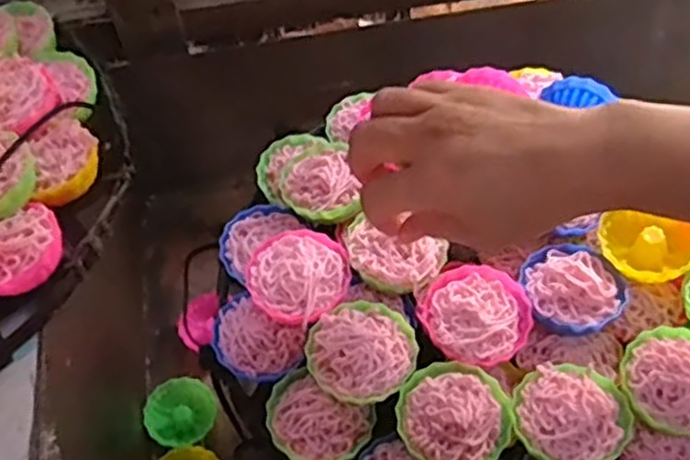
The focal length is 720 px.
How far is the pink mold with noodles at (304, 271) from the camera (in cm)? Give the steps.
Edges: (244, 276), (352, 276)
Physical span ≈ 6.5 cm
Apparent span = 352 − 244 = 108 px
Distance from the camera = focal length × physical span / apparent span = 720 × 6.5 / 108 = 43.3 cm
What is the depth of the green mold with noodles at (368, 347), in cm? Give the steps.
Edges: (305, 351), (418, 351)
Physical span ≈ 6.5 cm
Apparent span = 418 − 305 = 113 px
Distance from the camera = focal length × physical span / apparent span = 720 × 6.5 / 113 = 41.4 cm
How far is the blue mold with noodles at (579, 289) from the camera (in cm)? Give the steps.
Edges: (518, 280), (625, 281)
Physical span ≈ 6.4 cm
Apparent span = √((625 − 518)² + (281 − 280)²) = 107 px
Distance from the camera = focal length × physical span / apparent span = 720 × 6.4 / 107 = 43.1 cm
